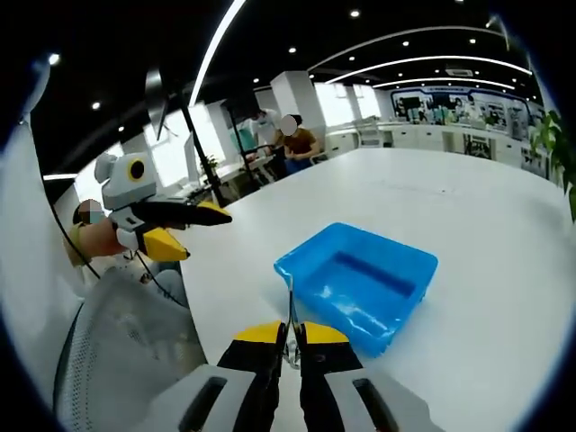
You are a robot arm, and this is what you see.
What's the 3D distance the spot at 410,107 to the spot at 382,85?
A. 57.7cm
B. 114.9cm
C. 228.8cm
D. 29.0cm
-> C
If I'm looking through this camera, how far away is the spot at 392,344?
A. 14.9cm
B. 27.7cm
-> A
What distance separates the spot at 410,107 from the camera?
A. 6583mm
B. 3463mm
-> B
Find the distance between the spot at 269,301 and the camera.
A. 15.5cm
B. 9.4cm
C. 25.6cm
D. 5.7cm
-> C
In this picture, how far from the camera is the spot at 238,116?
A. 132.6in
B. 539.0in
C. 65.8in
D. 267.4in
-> C
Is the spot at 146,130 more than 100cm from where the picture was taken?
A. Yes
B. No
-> A
